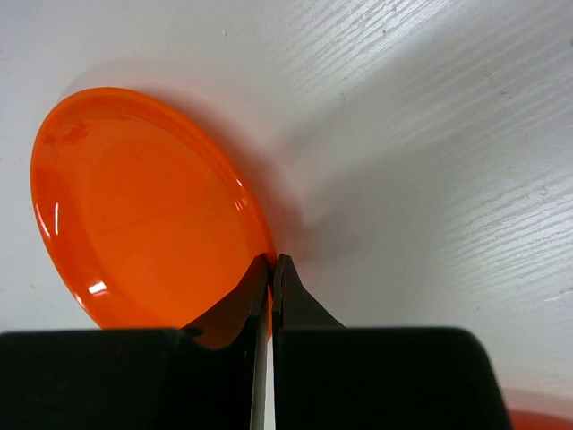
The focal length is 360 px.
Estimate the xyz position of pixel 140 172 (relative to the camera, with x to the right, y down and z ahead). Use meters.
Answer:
(-0.069, -0.021, 0.165)

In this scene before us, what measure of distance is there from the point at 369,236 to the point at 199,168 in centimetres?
7.8

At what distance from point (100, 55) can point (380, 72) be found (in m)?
0.121

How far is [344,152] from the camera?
0.453 feet

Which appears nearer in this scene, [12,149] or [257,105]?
[257,105]

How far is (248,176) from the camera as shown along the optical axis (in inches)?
6.11

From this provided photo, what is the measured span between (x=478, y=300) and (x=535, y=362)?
0.039m

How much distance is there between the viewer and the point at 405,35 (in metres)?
0.115

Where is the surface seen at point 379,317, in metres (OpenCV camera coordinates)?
(0.043, 0.047, 0.166)

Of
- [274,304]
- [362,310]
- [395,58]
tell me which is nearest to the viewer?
[274,304]

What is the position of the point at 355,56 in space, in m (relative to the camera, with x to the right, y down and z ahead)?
(0.024, -0.056, 0.122)

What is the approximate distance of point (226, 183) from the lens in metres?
0.148

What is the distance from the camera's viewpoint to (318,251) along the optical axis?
0.161 meters

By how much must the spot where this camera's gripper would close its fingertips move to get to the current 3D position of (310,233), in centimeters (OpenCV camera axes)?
(1.5, -1.2, 0.9)

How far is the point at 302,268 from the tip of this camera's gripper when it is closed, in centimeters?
2.3

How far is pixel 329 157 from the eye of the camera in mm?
141

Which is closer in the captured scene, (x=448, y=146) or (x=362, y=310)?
(x=448, y=146)

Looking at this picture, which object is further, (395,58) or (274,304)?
(395,58)

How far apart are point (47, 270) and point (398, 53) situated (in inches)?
9.81

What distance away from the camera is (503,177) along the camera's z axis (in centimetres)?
12.4

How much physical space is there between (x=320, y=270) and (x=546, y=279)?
8.9 centimetres

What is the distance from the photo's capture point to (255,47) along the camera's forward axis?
0.132 m

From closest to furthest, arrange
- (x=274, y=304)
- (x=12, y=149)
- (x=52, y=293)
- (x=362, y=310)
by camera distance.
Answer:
1. (x=274, y=304)
2. (x=362, y=310)
3. (x=12, y=149)
4. (x=52, y=293)

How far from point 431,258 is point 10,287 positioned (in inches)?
11.47

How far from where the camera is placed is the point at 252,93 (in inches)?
5.50

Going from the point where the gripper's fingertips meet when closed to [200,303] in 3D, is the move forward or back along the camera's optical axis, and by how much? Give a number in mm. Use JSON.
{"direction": "forward", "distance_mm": 39}

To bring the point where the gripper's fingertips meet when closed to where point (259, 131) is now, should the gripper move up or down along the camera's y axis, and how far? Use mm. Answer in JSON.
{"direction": "up", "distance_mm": 55}
